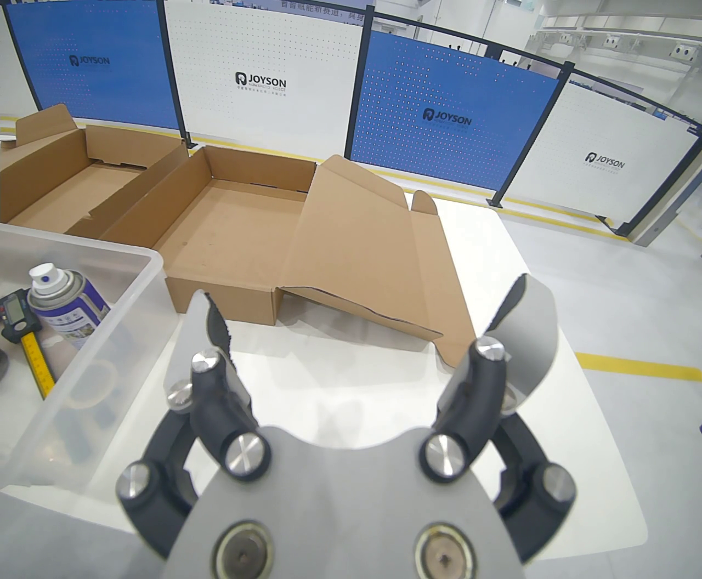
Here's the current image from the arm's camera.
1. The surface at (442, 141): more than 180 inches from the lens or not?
No.
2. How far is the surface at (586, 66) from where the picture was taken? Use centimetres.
That's 233.4 centimetres.
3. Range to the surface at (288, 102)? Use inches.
Somewhere near 83.8 inches.
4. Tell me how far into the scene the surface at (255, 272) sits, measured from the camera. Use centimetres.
It's roughly 37.0 centimetres from the lens.
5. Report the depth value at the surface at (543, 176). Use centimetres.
233.6 centimetres, roughly.
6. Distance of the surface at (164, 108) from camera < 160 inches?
Yes.
